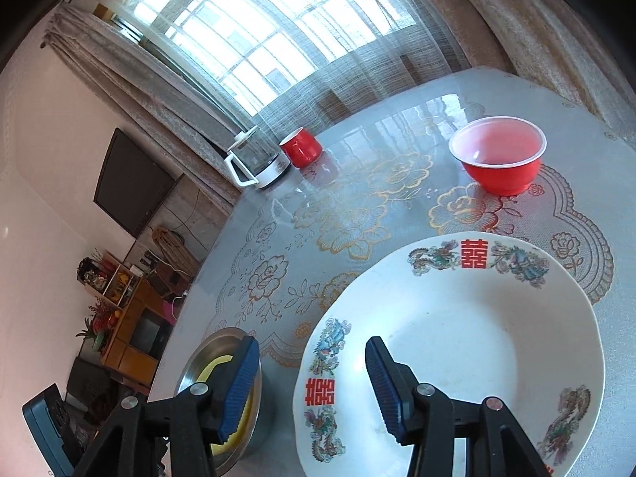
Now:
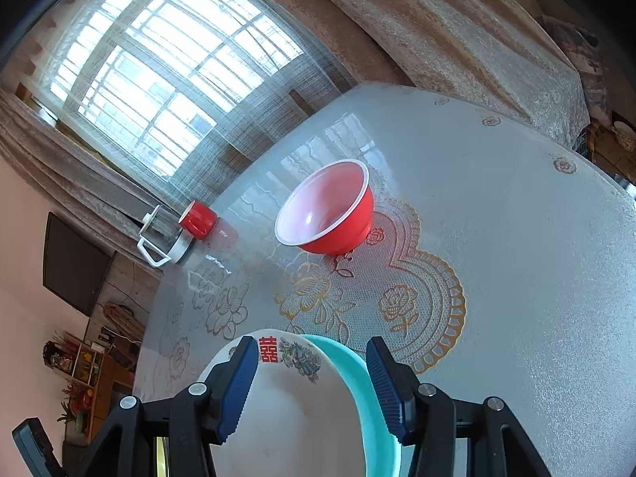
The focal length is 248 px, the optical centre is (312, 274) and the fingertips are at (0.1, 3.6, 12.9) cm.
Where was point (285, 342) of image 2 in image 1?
[500, 246]
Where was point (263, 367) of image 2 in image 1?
[462, 275]
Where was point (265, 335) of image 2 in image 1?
[471, 238]
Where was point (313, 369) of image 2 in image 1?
[539, 272]
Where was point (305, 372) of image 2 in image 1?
[527, 277]
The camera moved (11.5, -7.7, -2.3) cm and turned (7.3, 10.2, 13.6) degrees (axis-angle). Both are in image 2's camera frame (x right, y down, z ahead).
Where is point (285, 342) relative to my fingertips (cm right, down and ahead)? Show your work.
Same point in image 1: (500, 246)
Lens distortion: too large to triangulate
Depth by eye: about 17.6 cm
Right of the camera: about -2.0 cm
Down from the camera: about 5.0 cm
Offset = (right, down, depth) - fingertips = (-2.0, 5.0, 17.6) - (0.1, 3.6, 12.9) = (-2.1, 1.4, 4.7) cm
Between the fingers? no
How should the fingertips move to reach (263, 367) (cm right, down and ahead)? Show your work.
Same point in image 1: (462, 275)
Lens distortion: too large to triangulate
Depth by eye: about 19.0 cm
Right of the camera: about -4.0 cm
Down from the camera: about 7.6 cm
Offset = (right, down, depth) - fingertips = (-4.0, 7.6, 19.0) - (0.1, 3.6, 12.9) = (-4.1, 4.0, 6.1) cm
Between the fingers? no
